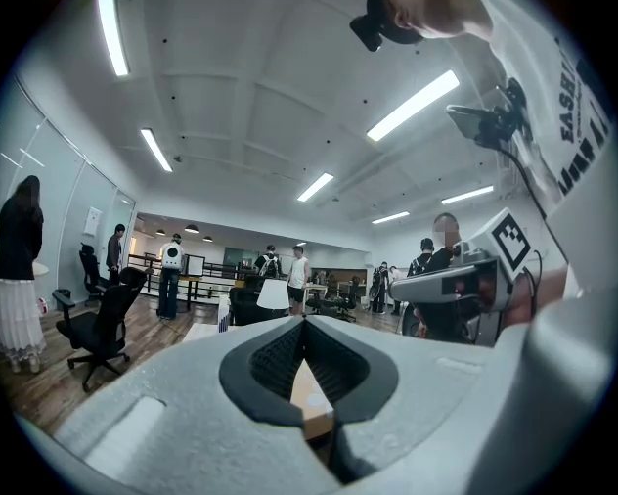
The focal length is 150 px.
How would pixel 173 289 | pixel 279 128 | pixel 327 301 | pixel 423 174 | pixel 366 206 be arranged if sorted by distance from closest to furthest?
pixel 327 301
pixel 173 289
pixel 279 128
pixel 423 174
pixel 366 206

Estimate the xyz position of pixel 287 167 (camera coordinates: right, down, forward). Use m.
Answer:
(-0.531, -2.032, 3.456)

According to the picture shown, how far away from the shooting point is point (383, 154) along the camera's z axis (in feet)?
8.241

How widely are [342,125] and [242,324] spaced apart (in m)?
3.276

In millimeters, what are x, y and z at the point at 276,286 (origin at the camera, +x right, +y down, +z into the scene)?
(-215, 256, 944)

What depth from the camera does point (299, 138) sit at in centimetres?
257.3

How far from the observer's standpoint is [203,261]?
289.7 cm

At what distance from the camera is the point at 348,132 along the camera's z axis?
89.49 inches

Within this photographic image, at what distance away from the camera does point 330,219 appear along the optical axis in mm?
5119

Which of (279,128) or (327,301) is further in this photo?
(279,128)

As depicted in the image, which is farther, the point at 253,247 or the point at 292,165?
the point at 253,247

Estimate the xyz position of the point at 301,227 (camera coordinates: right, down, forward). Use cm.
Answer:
(-23.1, -63.3, 460.1)

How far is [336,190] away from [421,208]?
283.7 cm

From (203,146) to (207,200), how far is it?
1.413 metres

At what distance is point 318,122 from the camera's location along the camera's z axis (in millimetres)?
2180

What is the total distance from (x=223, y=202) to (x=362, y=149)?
369.7 cm

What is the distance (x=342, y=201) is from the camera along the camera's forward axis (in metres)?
4.598

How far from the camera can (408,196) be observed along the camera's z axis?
143.79 inches

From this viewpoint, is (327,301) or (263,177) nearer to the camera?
(327,301)

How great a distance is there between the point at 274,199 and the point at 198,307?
3.637 m

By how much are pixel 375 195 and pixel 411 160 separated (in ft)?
5.016

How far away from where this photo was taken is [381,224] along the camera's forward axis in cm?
551.5

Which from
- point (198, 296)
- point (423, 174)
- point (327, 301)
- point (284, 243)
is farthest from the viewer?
point (284, 243)
